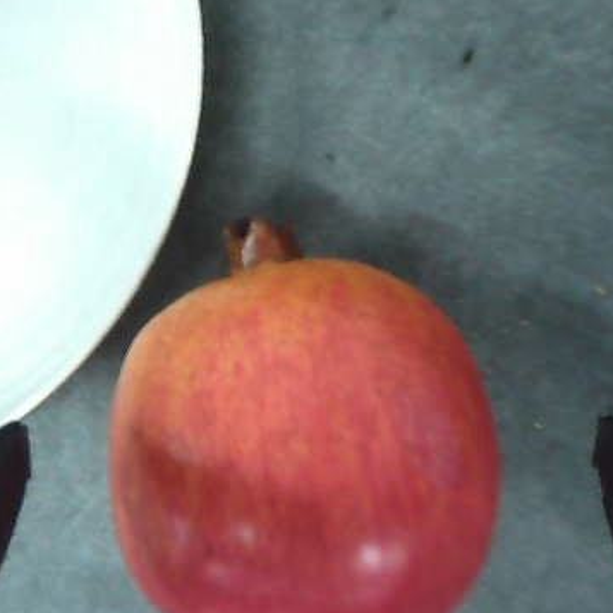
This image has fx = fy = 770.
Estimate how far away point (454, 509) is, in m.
0.128
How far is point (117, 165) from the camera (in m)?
0.200
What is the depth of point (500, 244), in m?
0.191
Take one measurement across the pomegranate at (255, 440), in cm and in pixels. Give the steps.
True span ≈ 7.3 cm
Endpoints: (121, 373), (485, 555)
Span in pixels = √((485 − 121)² + (555 − 373)²) = 407 px
